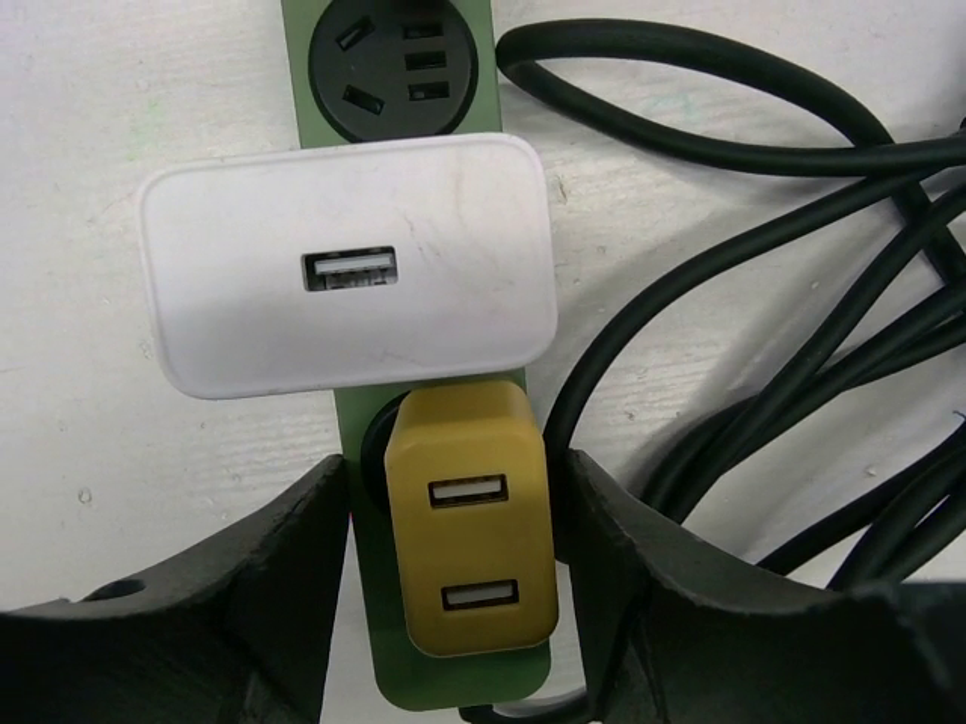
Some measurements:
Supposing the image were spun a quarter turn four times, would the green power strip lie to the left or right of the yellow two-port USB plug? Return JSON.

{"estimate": "left"}

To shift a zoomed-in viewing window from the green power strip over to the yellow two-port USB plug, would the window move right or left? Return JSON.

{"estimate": "right"}

